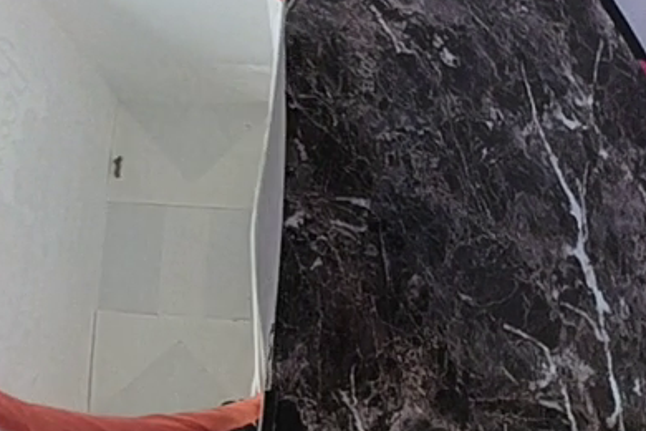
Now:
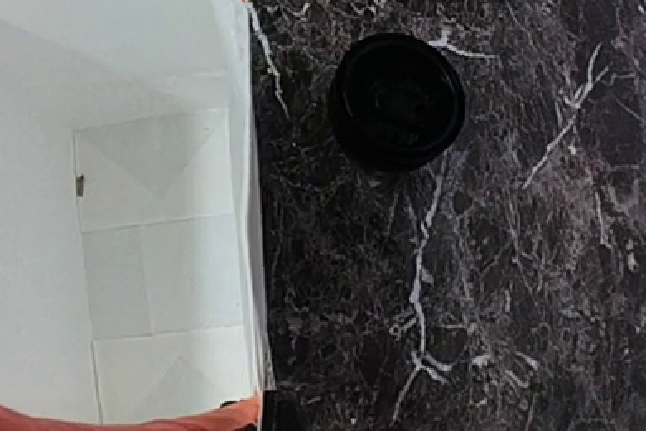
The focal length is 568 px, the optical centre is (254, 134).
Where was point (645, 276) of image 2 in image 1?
[472, 66]
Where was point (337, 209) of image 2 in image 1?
hidden
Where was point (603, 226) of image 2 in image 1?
[394, 34]
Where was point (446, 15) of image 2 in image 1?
out of view
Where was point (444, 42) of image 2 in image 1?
out of view
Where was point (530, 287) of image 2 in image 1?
[324, 126]
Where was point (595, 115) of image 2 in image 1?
out of view
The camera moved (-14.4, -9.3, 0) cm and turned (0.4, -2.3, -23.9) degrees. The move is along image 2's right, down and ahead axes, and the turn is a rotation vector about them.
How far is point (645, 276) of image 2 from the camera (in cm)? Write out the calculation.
Match in image 1: (472, 66)
Lens distortion: too large to triangulate
Depth ≈ 38.7 cm
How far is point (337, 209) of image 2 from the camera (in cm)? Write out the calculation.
Match in image 1: hidden, so can't triangulate
Depth ≈ 37.4 cm
